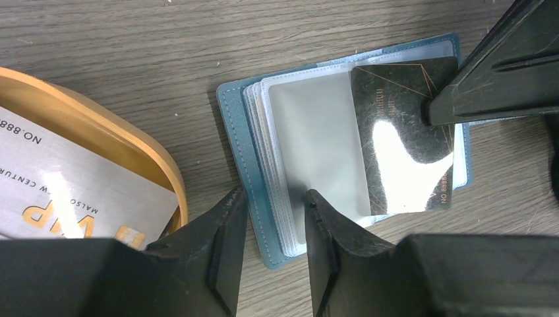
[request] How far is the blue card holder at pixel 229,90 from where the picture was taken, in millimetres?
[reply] It's 140 millimetres away.
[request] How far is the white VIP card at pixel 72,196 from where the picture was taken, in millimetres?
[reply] It's 115 millimetres away.
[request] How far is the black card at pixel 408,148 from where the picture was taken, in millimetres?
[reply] It's 160 millimetres away.
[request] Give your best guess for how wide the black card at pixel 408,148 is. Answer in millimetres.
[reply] 52 millimetres
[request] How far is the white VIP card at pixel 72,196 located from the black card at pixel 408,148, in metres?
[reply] Estimated: 0.16 metres.
